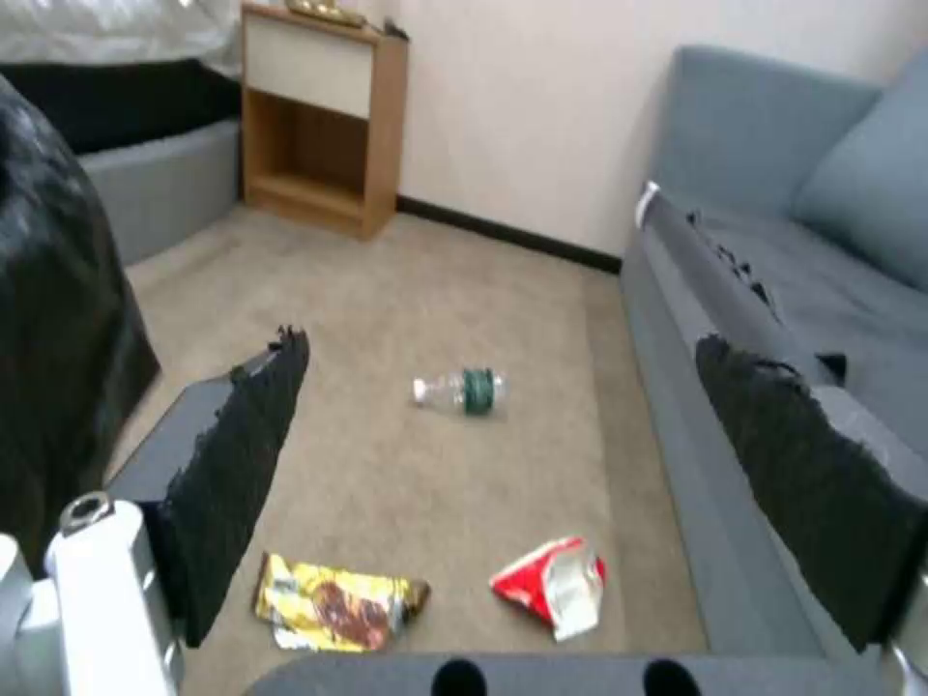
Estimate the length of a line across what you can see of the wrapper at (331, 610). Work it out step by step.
Physical span ~ 17.0 cm
Edge pixels: (254, 597), (403, 623)
Span in pixels = sqrt((403 - 254)**2 + (623 - 597)**2) = 151 px
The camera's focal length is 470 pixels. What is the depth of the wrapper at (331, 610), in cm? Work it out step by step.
Distance from the camera = focal length * physical span / span in pixels = 470 * 17.0 / 151 = 52.9 cm
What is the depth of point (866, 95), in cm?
122.4
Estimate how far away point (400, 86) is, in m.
1.517
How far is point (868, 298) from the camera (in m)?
0.721
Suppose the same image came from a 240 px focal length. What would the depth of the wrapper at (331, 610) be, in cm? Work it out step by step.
Distance from the camera = focal length * physical span / span in pixels = 240 * 17.0 / 151 = 27.0 cm
